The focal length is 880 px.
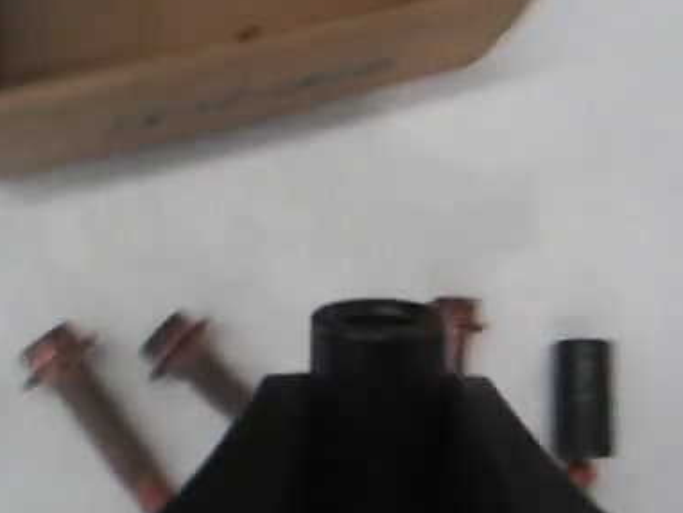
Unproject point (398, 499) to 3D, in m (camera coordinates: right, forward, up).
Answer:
(0.007, 0.105, -0.028)

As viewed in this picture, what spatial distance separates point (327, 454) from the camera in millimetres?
107

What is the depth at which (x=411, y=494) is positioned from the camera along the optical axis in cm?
10.5

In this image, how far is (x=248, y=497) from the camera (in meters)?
0.086

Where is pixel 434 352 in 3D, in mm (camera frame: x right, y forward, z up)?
(11, 107, -12)

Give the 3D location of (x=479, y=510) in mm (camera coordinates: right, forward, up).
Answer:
(14, 89, -25)

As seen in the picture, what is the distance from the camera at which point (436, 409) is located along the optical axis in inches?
4.24

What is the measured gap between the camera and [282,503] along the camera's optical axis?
0.089 metres

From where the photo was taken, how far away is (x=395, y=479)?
10.5 centimetres

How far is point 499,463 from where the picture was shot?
0.300 ft

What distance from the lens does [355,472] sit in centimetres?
10.5

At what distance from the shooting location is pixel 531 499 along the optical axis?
0.085 metres

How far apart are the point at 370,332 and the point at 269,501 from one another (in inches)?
1.07
